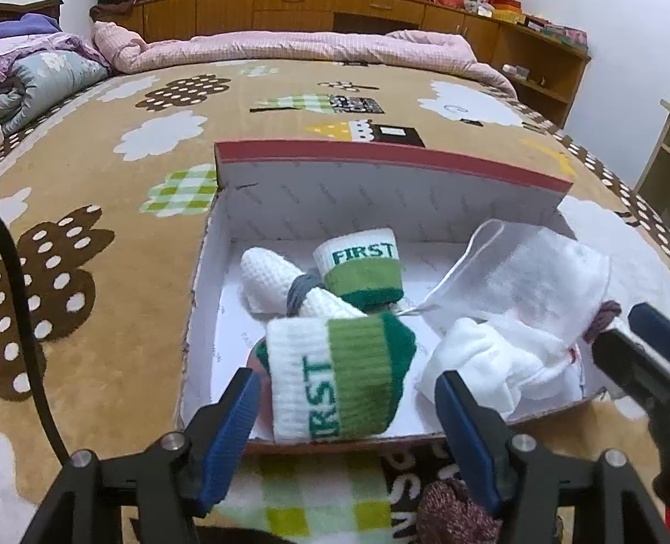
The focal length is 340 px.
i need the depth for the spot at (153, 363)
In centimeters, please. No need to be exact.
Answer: 19
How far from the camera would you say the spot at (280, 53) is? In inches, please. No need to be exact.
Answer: 34
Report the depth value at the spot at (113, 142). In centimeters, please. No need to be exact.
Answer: 45
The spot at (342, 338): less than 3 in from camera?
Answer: no
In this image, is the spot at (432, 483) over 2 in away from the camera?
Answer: yes
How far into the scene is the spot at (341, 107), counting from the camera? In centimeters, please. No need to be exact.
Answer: 56
